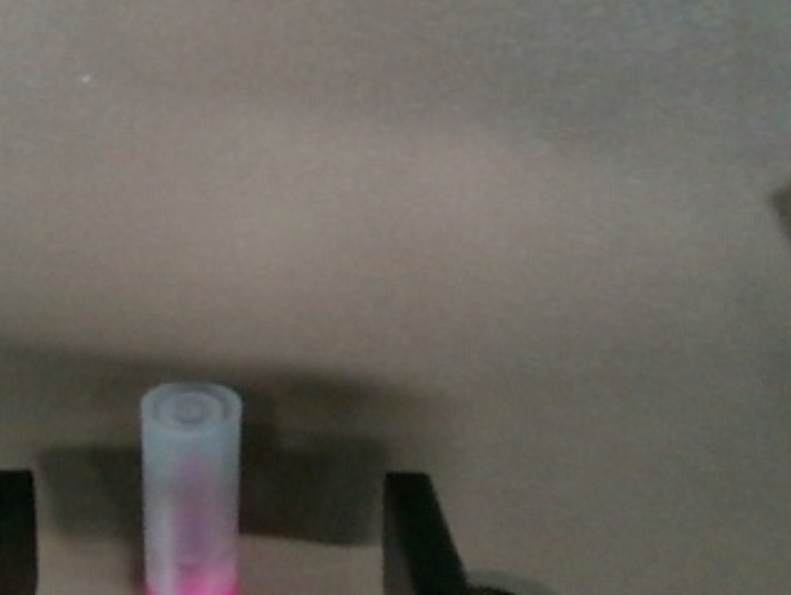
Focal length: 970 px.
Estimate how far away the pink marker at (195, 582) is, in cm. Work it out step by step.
True size ~ 1.4 cm
Opposite edges: (148, 582), (235, 582)
Size in the image = 235 - 148 = 87 px
Depth = focal length * true size / size in the image = 970 * 1.4 / 87 = 15.6 cm
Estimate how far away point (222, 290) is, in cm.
14.7
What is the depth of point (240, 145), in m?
0.139
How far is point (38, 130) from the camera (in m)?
0.139
